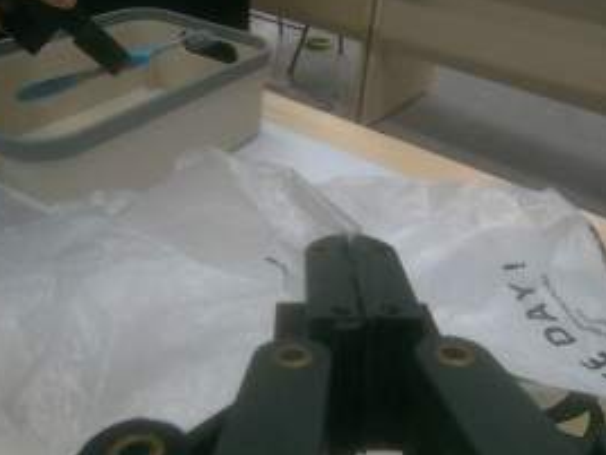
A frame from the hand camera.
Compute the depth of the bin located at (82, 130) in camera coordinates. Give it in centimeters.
32.2 centimeters.

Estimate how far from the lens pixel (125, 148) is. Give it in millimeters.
362 millimeters.

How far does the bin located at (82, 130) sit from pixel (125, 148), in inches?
1.7 inches.

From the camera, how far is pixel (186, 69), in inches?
21.8 inches.

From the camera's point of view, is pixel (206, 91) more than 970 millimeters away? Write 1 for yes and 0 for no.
0

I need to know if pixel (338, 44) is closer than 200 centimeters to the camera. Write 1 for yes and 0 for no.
0

